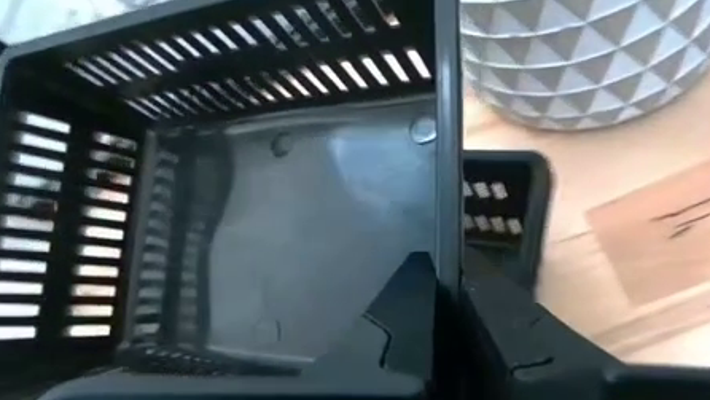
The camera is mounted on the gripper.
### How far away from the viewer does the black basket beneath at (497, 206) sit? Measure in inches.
8.0

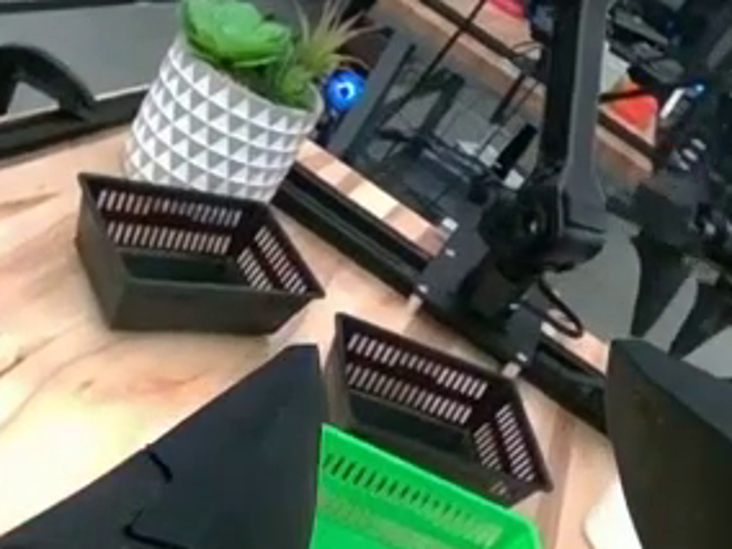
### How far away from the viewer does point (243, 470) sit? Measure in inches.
2.8

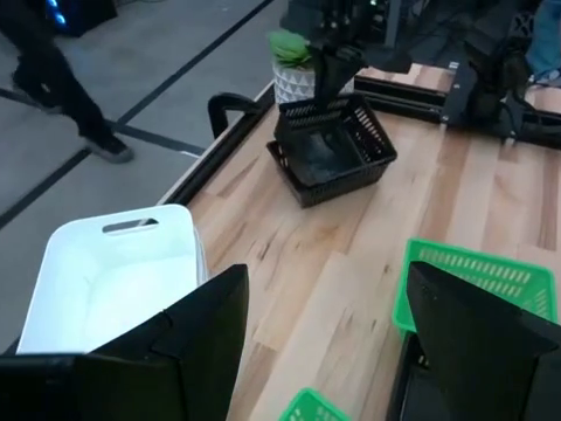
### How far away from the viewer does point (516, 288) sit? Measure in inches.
16.3

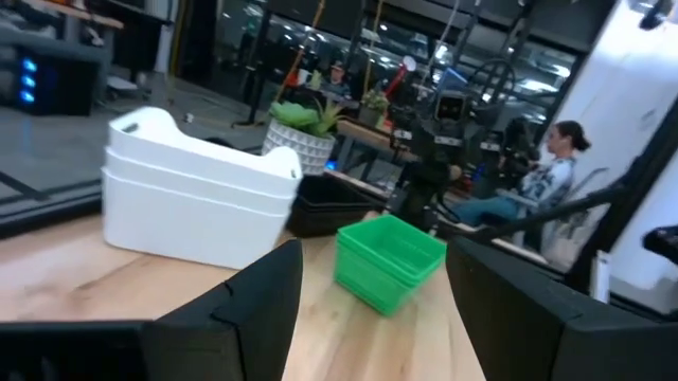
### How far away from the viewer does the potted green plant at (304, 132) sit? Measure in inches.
26.3

